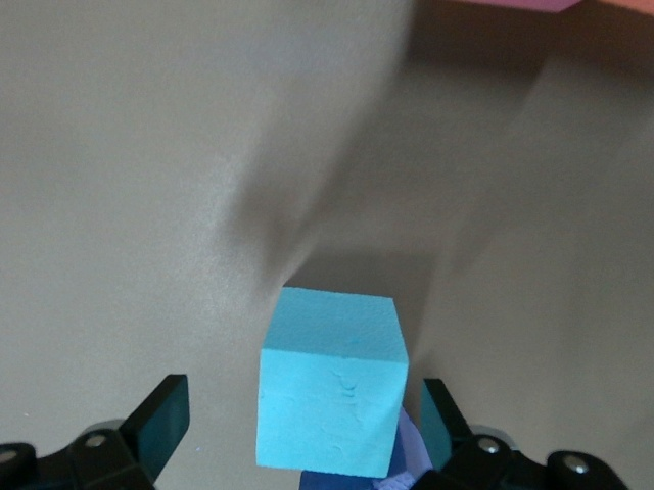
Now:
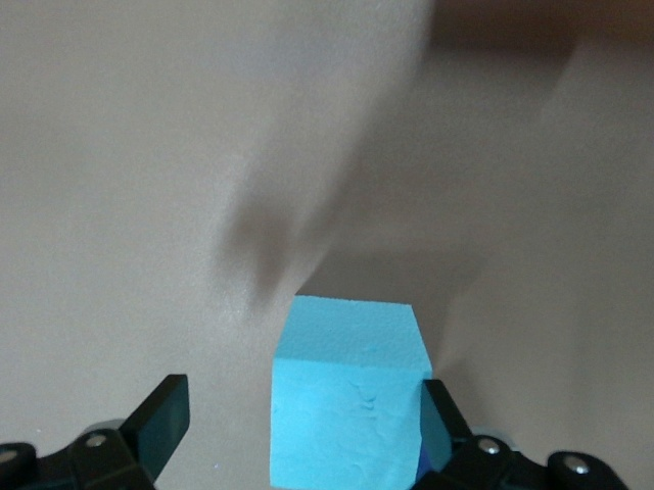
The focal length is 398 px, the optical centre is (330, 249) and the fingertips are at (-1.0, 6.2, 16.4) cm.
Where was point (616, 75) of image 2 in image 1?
[580, 94]
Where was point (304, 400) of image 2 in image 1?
[289, 388]
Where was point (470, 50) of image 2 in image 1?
[445, 64]
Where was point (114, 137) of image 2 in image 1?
[102, 136]
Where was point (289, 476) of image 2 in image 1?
[274, 456]
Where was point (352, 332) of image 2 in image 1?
[336, 324]
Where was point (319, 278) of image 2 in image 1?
[305, 271]
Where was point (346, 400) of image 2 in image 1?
[329, 388]
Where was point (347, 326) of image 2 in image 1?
[332, 318]
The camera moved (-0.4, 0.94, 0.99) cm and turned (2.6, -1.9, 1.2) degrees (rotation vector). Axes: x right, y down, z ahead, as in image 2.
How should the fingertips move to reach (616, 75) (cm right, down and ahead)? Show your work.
Match in image 1: (580, 94)
Lens distortion: small
With the camera's turn undone = (580, 94) rotated by (-2.6, 1.9, -1.2) degrees = (591, 106)
Shift in y = 106 - 75 = 31 px
Pixels from centre = 106 - 249 = -143 px
Depth = (focal length × move down - pixels from centre × move ahead) / shift = (398 × 0.94 - (-143) × 0.99) / 31 = (374.12 - (-141.57)) / 31 = 515.69 / 31 = 16.6 cm
Right of the camera ≈ 12.1 cm
Down from the camera ≈ -7.4 cm
From the fingertips = (right, down, depth) - fingertips = (12.1, -7.4, 16.6) - (-1.0, 6.2, 16.4) = (13.1, -13.6, 0.2) cm
Would the fingertips close on that exact spot? no
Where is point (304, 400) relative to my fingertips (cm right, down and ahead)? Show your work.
Match in image 1: (289, 388)
Lens distortion: small
With the camera's turn undone = (289, 388) rotated by (-2.6, 1.9, -1.2) degrees = (305, 409)
Shift in y = 409 - 400 = 9 px, too small to triangulate
Depth by eye ≈ 14.6 cm
Right of the camera = (x - centre x) × depth / focal length = (304 - 330) × 14.6 / 398 = -1.0 cm
Down from the camera = (y - centre y) × depth / focal length = (400 - 249) × 14.6 / 398 = 5.5 cm
From the fingertips = (right, down, depth) - fingertips = (-1.0, 5.5, 14.6) - (-1.0, 6.2, 16.4) = (0.0, -0.7, -1.8) cm
Would the fingertips close on that exact spot? yes
